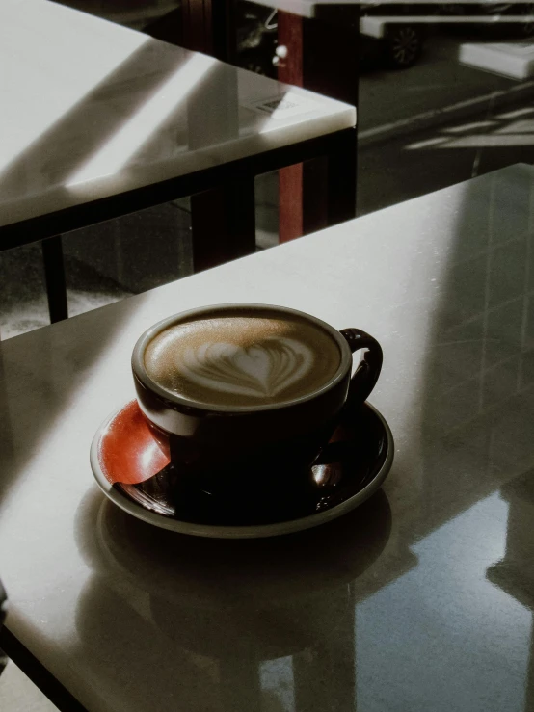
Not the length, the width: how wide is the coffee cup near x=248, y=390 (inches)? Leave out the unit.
4.6
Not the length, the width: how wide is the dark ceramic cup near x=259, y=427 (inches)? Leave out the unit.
4.2
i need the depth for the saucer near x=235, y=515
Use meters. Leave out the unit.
0.695
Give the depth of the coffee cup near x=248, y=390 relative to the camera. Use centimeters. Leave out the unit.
69.7
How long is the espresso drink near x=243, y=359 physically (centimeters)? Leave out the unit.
9.8
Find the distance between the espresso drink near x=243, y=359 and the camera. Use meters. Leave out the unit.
0.722
